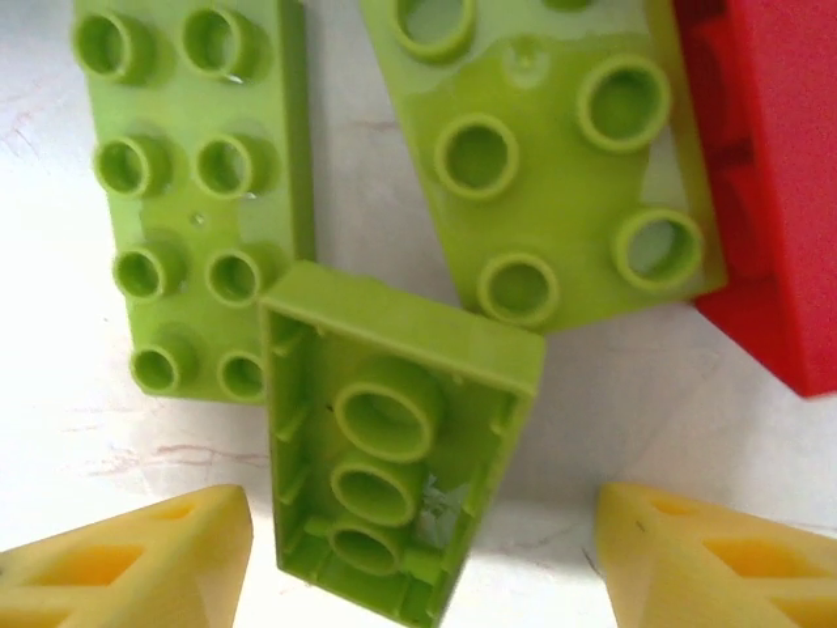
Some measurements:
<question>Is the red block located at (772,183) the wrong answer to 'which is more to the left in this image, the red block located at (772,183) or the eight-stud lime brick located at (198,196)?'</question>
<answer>Yes</answer>
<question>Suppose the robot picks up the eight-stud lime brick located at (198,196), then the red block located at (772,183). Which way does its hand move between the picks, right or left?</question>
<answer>Right</answer>
